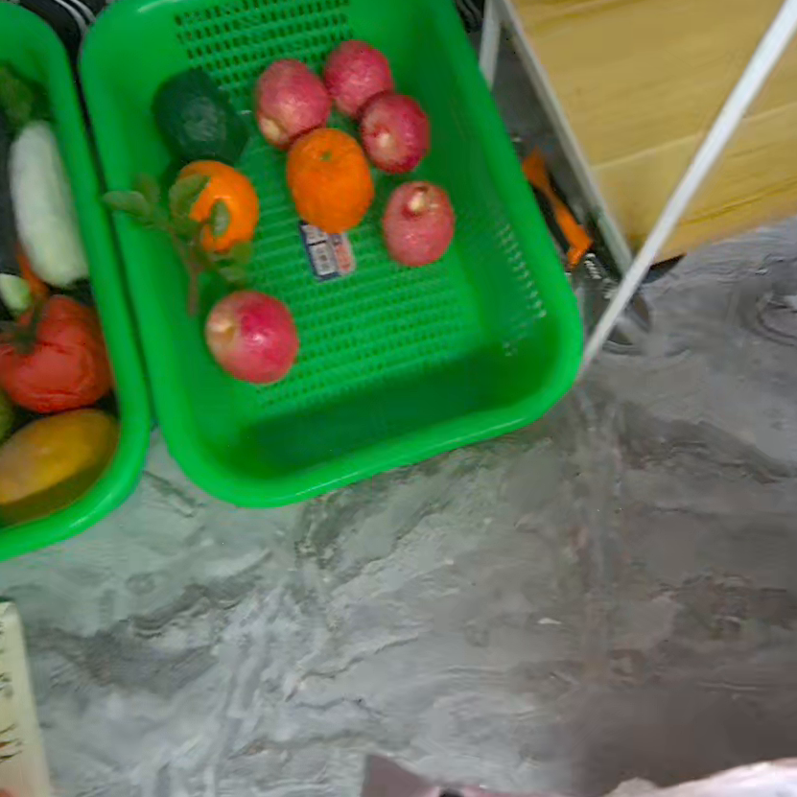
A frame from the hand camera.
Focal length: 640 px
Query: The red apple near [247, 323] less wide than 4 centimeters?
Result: No
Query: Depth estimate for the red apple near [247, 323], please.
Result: About 43.2 centimeters
